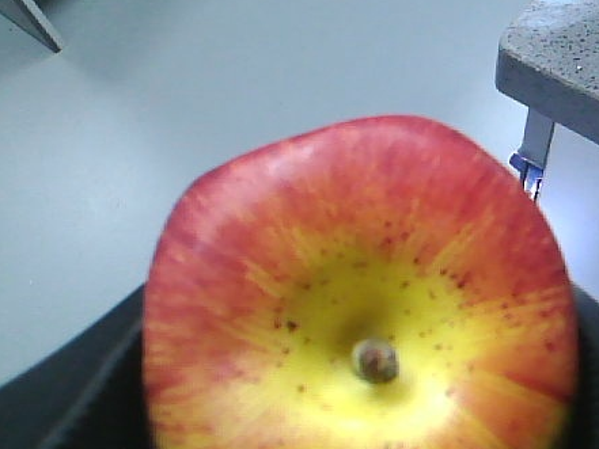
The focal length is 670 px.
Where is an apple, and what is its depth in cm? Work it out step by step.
Position in the image: (361, 335)
Endpoints: (146, 308), (573, 308)
Size in pixels = 573 - 146 = 427 px
True size: about 6.1 cm
Distance = focal length * true size / size in pixels = 670 * 6.1 / 427 = 9.6 cm
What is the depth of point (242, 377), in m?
0.090
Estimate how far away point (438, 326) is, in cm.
9.4
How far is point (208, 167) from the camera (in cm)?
137.5
